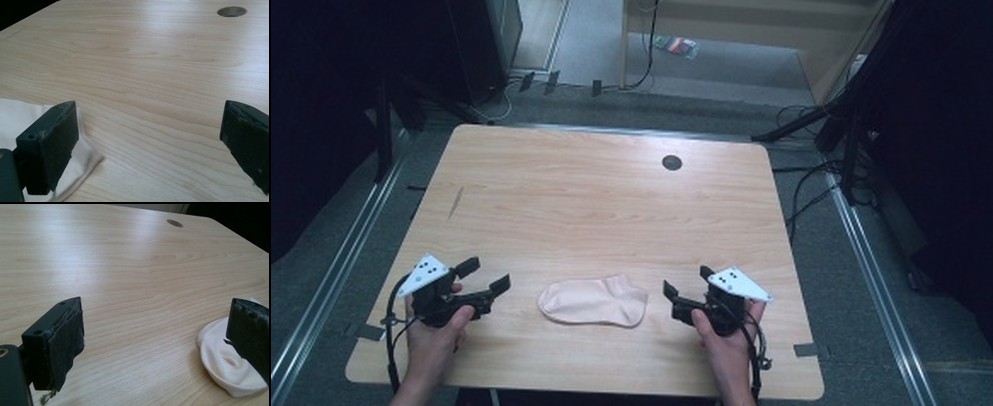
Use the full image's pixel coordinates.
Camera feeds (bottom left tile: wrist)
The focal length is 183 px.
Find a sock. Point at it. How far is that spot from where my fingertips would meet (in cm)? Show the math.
Where the fingertips would meet: pixel (152, 317), depth: about 11.4 cm
Sock: pixel (219, 355), depth: about 18.4 cm
Ahead = object depth - fingertip depth = 18.4 - 11.4 = 7.0 cm
Right of the fingertips: about 7.4 cm
Down from the fingertips: about 4.4 cm
Straight-line distance = sqrt(ahead^2 + right^2 + down^2) = sqrt(7.0^2 + 7.4^2 + 4.4^2) = 11.1 cm
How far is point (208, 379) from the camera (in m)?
0.172
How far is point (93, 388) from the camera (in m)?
0.138
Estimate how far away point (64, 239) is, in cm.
28.1
